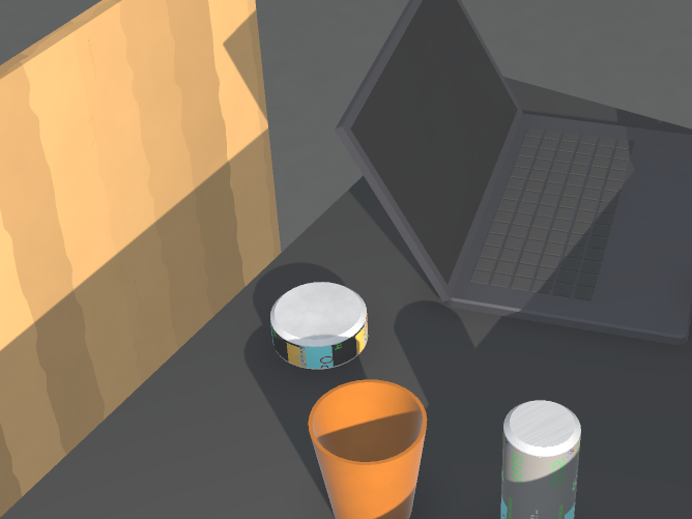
<question>Checking: how far is the can near (539, 481) from my camera right now, in centimetres? Answer in JSON.</question>
<answer>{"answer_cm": 93}</answer>
<question>The spot at pixel (431, 60) and the cup near (369, 436): which one is nearer to the camera? Answer in JSON.</question>
<answer>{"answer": "cup near (369, 436)"}</answer>
<question>What is the Euclidean distance between the spot at pixel (471, 132) and the can near (539, 481), in centimetres? Answer in JSON.</question>
<answer>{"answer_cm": 50}</answer>
<question>What distance is the spot at pixel (499, 442) from the camera at, in centimetres? Answer in JSON.</question>
<answer>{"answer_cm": 111}</answer>
<question>distance from camera to the spot at pixel (352, 299), in centimetres? Answer in JSON.</question>
<answer>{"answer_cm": 120}</answer>
<question>Quick one: depth of the spot at pixel (644, 108), in centimetres? Answer in JSON.</question>
<answer>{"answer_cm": 290}</answer>
<question>What's the distance to the spot at pixel (673, 339) from the camera position, in centimetres? Answer in JSON.</question>
<answer>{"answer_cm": 118}</answer>
<question>Checking: how far is the spot at pixel (659, 189) from my camera right now, in centimetres? Answer in JSON.</question>
<answer>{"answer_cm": 134}</answer>
